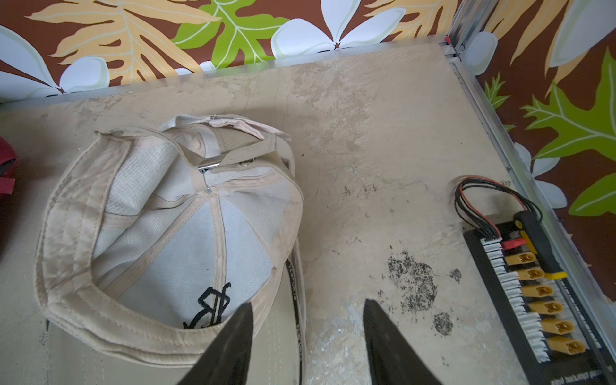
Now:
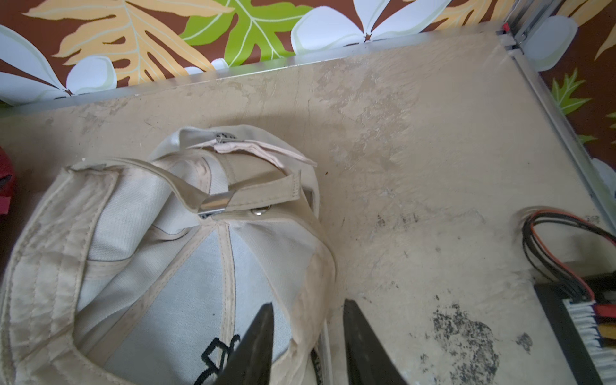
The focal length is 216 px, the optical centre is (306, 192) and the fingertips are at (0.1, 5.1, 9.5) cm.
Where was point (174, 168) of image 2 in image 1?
[176, 139]
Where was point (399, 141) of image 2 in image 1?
[362, 129]
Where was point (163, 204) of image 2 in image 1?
[166, 172]
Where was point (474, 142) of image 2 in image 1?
[421, 128]
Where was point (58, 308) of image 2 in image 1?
[79, 252]
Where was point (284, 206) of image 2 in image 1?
[264, 158]
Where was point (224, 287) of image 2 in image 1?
[216, 248]
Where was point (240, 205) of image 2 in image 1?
[231, 160]
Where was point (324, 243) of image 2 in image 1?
[296, 187]
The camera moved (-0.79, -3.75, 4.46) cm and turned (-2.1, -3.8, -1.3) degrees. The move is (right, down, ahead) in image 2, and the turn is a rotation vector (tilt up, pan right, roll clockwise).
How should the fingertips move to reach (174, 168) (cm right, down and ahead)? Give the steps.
Same point in image 1: (176, 139)
Lens distortion: small, but non-square pixels can throw off triangulation
Depth ≈ 15.6 cm
Right of the camera = (x - centre x) * depth / focal length = (174 - 306) * 15.6 / 216 = -9.5 cm
Down from the camera = (y - centre y) * depth / focal length = (168 - 192) * 15.6 / 216 = -1.7 cm
Offset = (right, down, depth) - fingertips = (-9.5, -1.7, 15.6) - (0.1, 5.1, 9.5) = (-9.6, -6.8, 6.1) cm
Between the fingers? no
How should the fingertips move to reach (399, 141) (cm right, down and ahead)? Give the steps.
Same point in image 1: (362, 129)
Lens distortion: small, but non-square pixels can throw off triangulation
Depth ≈ 25.3 cm
Right of the camera ≈ 10.9 cm
Down from the camera ≈ -5.5 cm
Offset = (right, down, depth) - fingertips = (10.9, -5.5, 25.3) - (0.1, 5.1, 9.5) = (10.8, -10.6, 15.8) cm
Between the fingers? no
